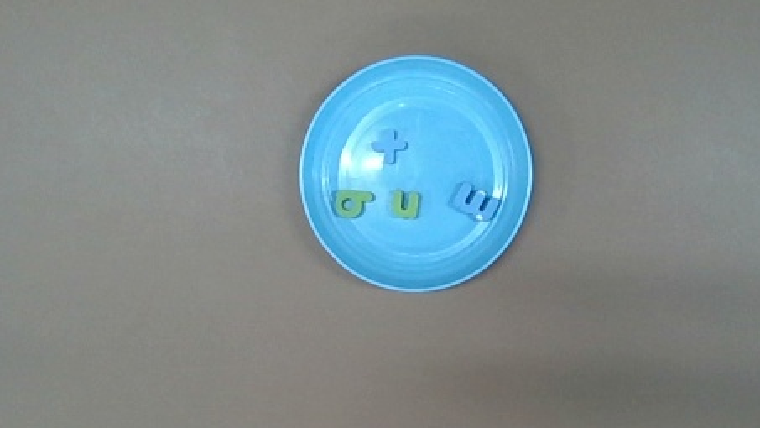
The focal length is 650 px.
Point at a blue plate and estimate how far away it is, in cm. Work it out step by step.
Position in the image: (416, 151)
Edge pixels: (333, 256), (499, 90)
Size in the image = √((499 - 333)² + (256 - 90)²) = 235 px
True size ≈ 20.0 cm
Depth = focal length · true size / size in the image = 650 · 20.0 / 235 = 55.3 cm
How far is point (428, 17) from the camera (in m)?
0.560
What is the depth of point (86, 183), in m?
0.589
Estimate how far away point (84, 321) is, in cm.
61.0
